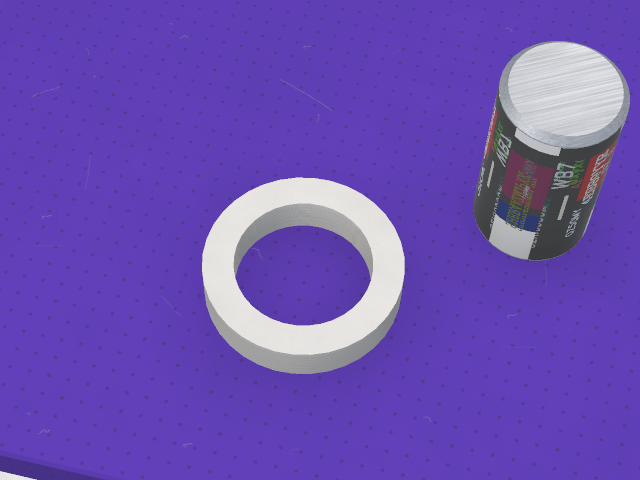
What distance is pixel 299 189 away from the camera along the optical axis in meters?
0.785

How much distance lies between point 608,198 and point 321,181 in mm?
169

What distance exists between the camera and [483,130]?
2.746 ft

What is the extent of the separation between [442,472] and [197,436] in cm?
12.9

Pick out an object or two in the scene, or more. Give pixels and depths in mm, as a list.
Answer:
- can (549, 148): 693 mm

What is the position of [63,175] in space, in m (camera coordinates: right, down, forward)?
(-0.149, -0.038, 0.815)

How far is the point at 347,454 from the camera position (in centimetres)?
73.2

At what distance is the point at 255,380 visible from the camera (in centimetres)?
75.2

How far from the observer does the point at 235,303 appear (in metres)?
0.748

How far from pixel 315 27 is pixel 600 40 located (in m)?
0.178

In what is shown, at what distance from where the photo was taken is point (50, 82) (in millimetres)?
849

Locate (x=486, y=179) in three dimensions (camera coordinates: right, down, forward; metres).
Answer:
(0.090, -0.033, 0.759)

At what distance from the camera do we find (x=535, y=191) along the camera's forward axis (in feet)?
2.389

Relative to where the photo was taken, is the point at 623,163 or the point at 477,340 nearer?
the point at 477,340

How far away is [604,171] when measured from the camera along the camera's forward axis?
0.732 meters

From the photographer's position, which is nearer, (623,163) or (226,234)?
(226,234)

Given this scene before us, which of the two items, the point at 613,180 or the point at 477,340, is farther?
the point at 613,180

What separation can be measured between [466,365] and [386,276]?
65mm
